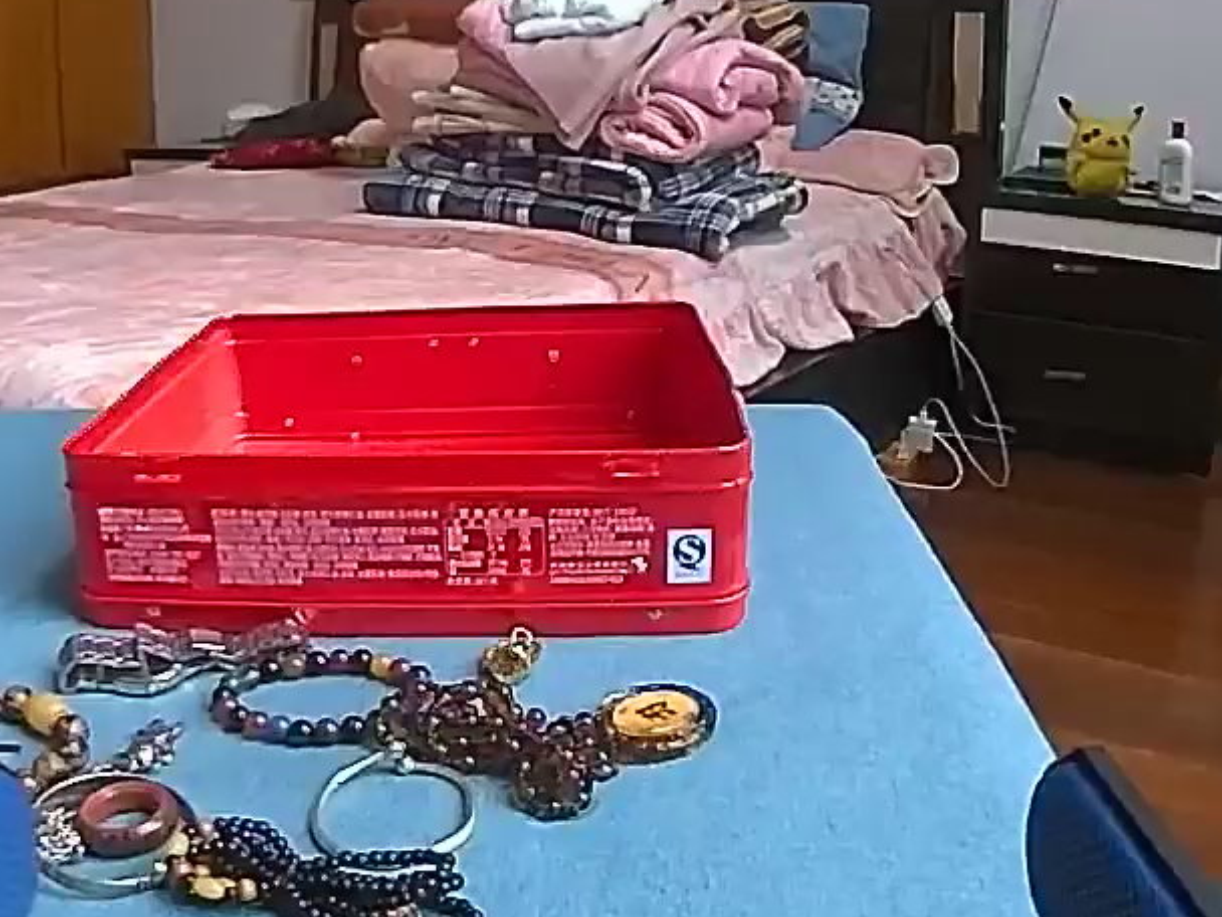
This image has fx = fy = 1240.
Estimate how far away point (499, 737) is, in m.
0.343
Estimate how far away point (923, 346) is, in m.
2.151
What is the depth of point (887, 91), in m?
2.476
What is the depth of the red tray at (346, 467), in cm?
43.0
